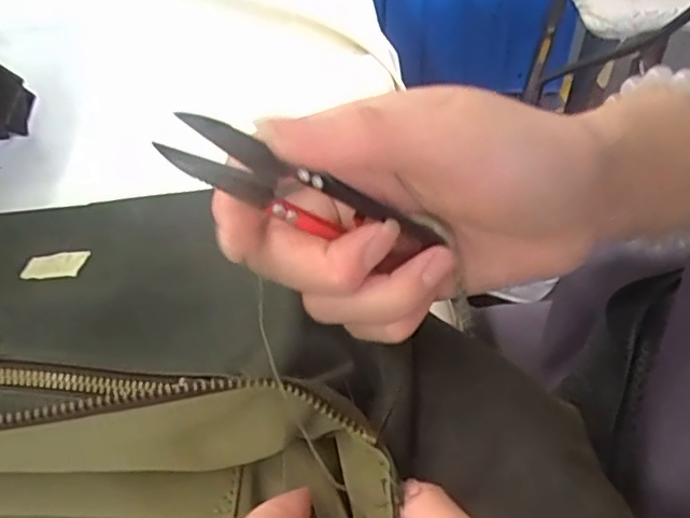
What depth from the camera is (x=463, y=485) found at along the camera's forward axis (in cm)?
22.3

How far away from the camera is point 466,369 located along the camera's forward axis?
25.7 cm

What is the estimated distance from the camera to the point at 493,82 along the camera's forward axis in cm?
173.0

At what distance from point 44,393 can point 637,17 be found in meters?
1.300

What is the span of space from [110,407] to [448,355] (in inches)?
5.29

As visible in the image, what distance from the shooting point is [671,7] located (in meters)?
1.216

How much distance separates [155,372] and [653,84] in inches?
8.99

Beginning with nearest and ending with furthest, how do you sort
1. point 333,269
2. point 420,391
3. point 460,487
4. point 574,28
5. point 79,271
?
point 333,269
point 460,487
point 420,391
point 79,271
point 574,28

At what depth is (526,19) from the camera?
1.694 m

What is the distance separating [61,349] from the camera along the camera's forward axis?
240 millimetres

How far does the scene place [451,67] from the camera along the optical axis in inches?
65.61

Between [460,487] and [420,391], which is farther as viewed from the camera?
[420,391]

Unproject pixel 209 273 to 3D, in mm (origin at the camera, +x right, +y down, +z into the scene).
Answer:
(-58, 6, 273)

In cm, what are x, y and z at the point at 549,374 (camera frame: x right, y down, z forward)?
(14.3, 8.0, 44.4)

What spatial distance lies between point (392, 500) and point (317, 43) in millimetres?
406

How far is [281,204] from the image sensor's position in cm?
19.9

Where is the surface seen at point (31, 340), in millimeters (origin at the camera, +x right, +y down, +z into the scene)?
(-119, 31, 242)

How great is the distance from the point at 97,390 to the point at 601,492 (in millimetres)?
180

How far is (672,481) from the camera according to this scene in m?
0.224

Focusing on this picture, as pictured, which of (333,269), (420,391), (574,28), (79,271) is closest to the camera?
(333,269)

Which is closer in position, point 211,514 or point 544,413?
point 211,514

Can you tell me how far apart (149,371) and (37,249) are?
0.325 ft

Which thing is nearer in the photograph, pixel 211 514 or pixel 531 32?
pixel 211 514
